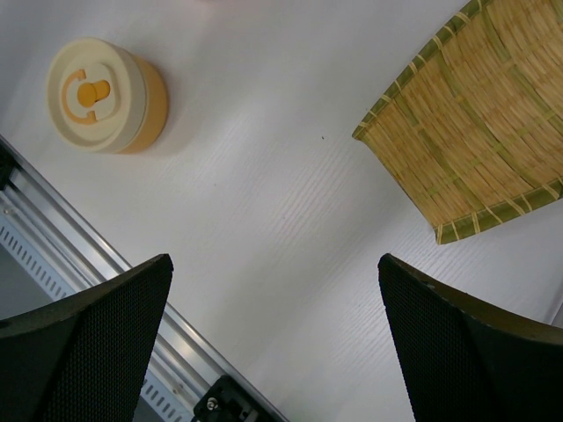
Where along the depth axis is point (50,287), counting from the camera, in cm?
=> about 48.3 centimetres
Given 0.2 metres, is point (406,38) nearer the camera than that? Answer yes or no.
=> no
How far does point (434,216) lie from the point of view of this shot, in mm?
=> about 296 millimetres
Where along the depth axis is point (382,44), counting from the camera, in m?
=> about 0.322 metres
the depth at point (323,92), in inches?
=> about 13.5 inches
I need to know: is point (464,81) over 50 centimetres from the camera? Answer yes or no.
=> no
